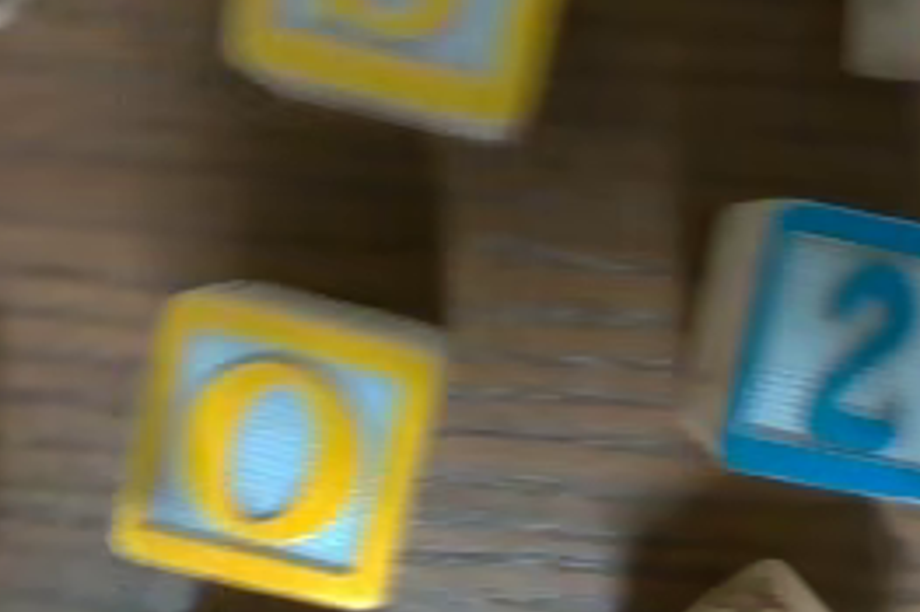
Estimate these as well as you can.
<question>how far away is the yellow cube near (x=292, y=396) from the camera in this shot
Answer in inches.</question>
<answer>4.7 inches</answer>
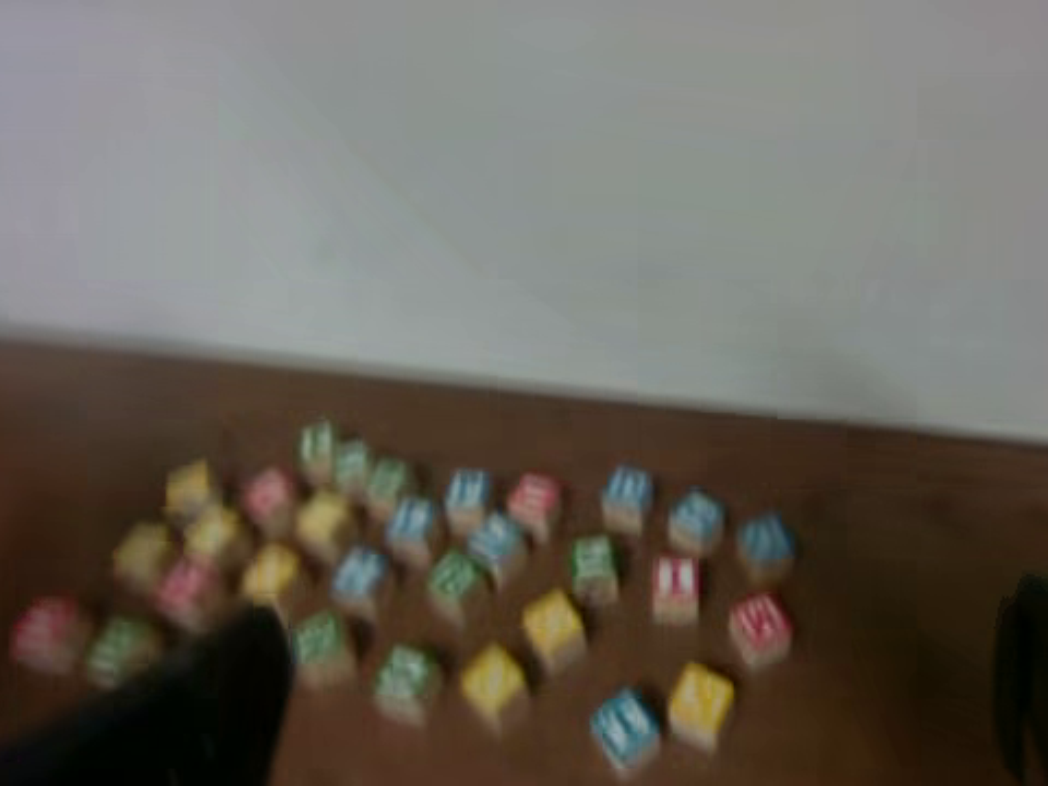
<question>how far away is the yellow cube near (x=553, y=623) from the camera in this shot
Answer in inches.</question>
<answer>18.1 inches</answer>
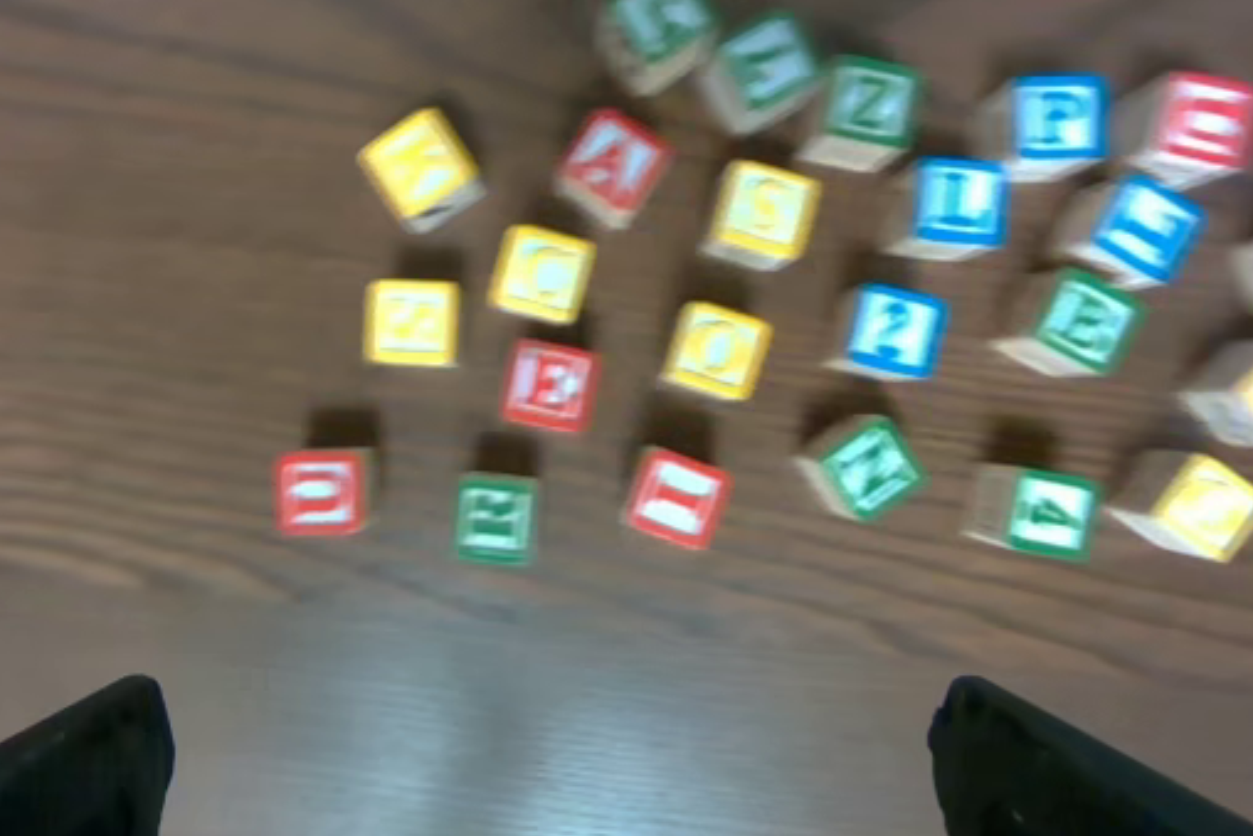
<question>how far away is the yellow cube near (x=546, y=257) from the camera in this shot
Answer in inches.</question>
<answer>11.5 inches</answer>
